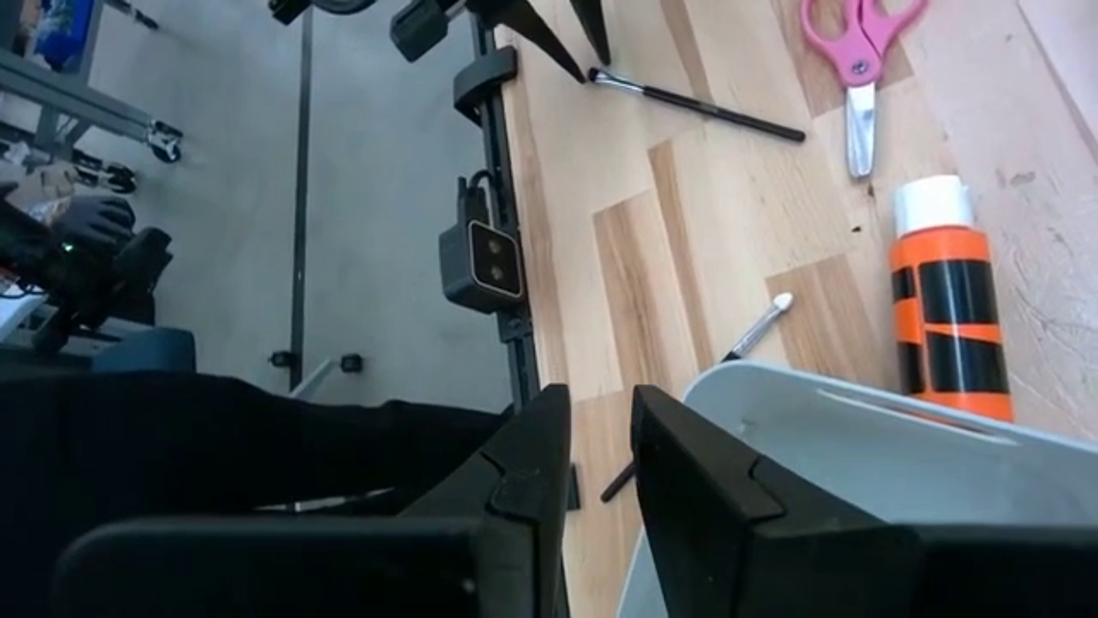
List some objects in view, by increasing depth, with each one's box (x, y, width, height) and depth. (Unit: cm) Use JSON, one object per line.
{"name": "orange striped bottle", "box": [890, 175, 124, 247], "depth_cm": 20.7}
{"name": "white plastic bin", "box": [618, 360, 480, 258], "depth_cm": 23.1}
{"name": "pink scissors", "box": [801, 0, 127, 179], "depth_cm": 27.1}
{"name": "black camera", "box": [439, 179, 86, 135], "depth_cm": 32.8}

